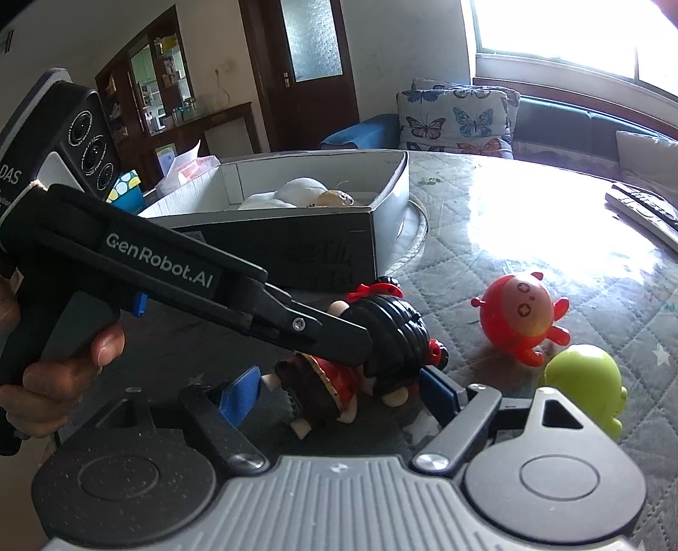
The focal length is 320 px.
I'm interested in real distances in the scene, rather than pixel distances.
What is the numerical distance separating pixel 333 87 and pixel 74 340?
2.503 metres

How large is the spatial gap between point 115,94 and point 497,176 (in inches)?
194.54

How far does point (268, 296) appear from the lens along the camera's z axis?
0.100 meters

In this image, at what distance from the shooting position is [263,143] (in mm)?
2446

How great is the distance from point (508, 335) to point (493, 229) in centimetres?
18.2

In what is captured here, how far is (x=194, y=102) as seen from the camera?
7.408 ft

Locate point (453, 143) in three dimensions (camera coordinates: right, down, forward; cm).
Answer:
(56.7, -74.7, 135.8)

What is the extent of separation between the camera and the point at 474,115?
1.270m

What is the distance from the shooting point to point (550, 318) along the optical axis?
154 mm

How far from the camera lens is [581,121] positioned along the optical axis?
3.723 ft

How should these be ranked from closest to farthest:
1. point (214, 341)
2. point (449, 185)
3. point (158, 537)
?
point (158, 537) < point (214, 341) < point (449, 185)

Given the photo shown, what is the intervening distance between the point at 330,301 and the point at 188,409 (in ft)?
0.604

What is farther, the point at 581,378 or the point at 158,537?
the point at 581,378

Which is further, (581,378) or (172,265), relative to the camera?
(581,378)

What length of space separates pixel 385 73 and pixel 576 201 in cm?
182.9

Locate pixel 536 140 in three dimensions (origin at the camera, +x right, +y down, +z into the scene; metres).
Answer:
(1.092, -0.844, 1.333)

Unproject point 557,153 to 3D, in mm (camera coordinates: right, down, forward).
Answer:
(1208, -774, 1296)

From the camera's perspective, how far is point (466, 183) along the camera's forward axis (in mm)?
409

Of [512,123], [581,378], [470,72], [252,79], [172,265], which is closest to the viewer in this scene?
[172,265]

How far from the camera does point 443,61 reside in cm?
144.1

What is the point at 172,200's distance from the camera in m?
0.351

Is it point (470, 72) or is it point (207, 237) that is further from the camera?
point (470, 72)

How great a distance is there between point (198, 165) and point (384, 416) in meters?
0.575
